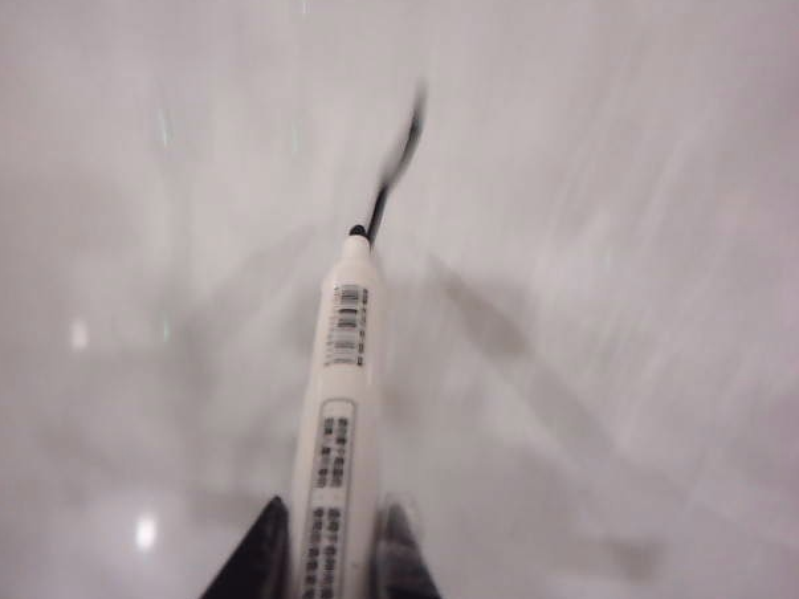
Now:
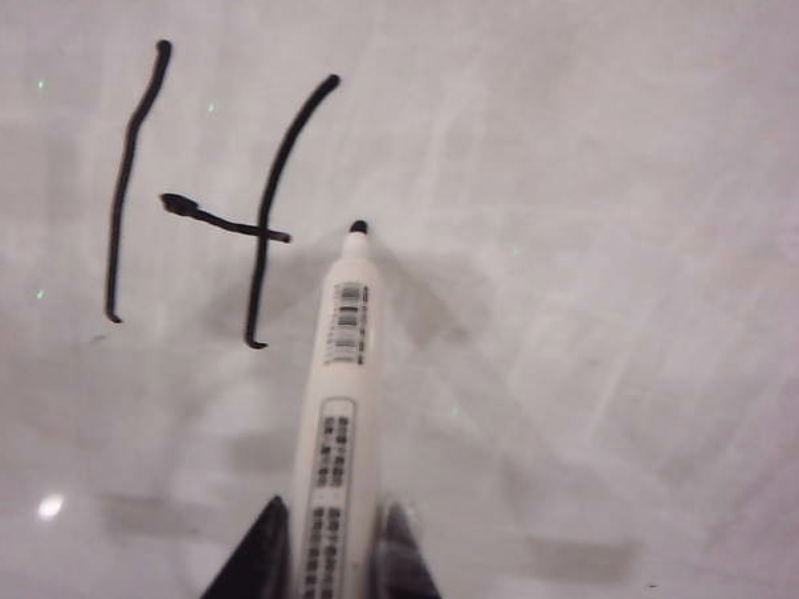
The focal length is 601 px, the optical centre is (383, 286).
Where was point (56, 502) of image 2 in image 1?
hidden
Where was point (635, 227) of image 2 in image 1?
out of view
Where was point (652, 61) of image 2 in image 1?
out of view
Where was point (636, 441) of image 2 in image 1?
out of view
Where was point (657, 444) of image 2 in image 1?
out of view
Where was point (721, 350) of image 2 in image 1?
out of view
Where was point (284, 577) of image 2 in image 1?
on the gripper
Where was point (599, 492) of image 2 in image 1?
out of view
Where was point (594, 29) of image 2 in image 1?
out of view
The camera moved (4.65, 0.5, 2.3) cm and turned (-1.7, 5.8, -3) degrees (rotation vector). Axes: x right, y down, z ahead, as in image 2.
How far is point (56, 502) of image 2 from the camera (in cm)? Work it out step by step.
Same point in image 1: hidden, so can't triangulate
Estimated depth ~ 22.3 cm
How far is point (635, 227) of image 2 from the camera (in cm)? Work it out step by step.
Same point in image 1: out of view, so can't triangulate
Estimated depth ~ 15.2 cm
